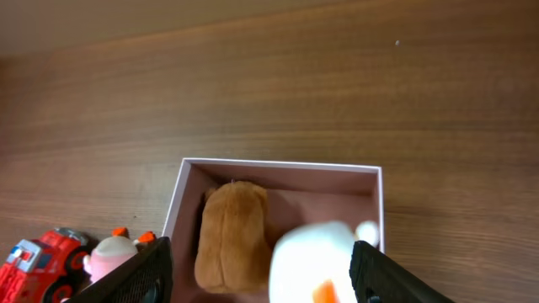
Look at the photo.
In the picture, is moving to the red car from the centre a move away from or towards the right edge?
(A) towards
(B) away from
B
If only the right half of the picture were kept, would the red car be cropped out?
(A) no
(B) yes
B
